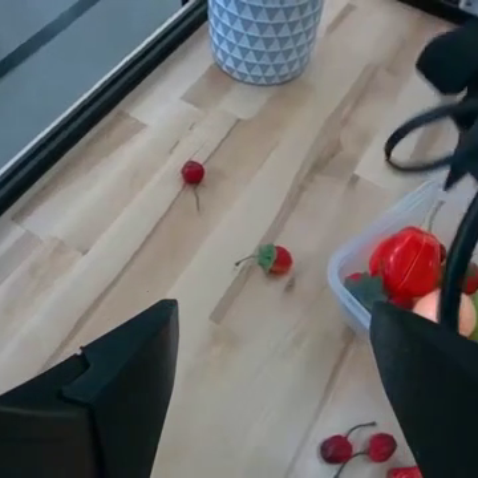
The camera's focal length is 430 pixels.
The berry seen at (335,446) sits twenty-six centimetres from the gripper's fingertips.
